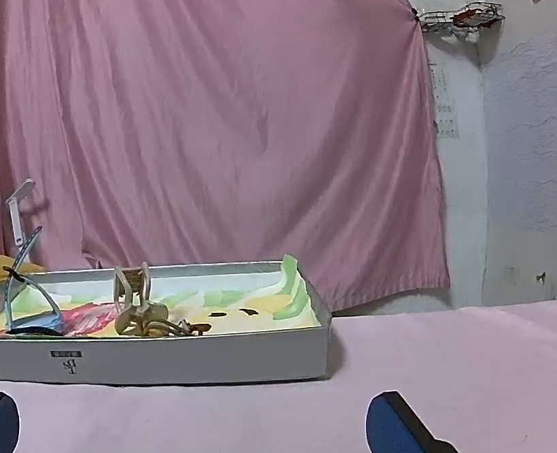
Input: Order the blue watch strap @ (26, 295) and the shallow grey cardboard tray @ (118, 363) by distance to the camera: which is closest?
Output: the shallow grey cardboard tray
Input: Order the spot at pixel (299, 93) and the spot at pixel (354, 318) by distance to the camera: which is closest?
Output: the spot at pixel (354, 318)
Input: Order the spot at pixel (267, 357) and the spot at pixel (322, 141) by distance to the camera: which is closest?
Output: the spot at pixel (267, 357)
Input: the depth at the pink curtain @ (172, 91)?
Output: 1.35m or so.
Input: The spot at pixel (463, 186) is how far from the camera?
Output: Depth: 1.42m.
